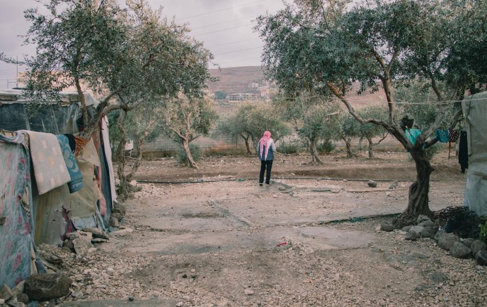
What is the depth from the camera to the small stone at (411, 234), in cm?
701.6
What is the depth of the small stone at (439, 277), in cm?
526.2
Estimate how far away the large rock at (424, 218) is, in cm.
769.9
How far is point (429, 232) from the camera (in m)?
7.039
